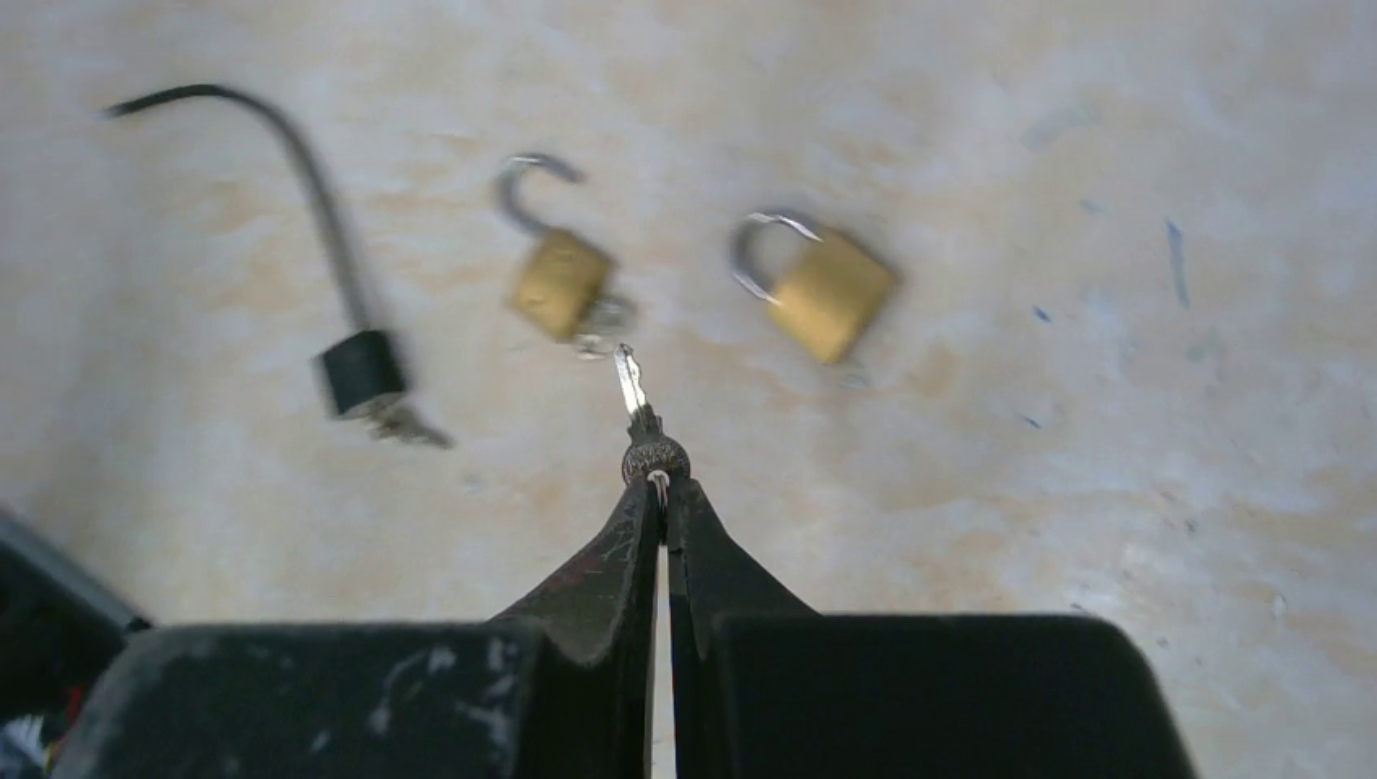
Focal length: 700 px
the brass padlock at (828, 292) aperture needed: 3.5 cm
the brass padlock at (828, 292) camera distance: 23.4 cm
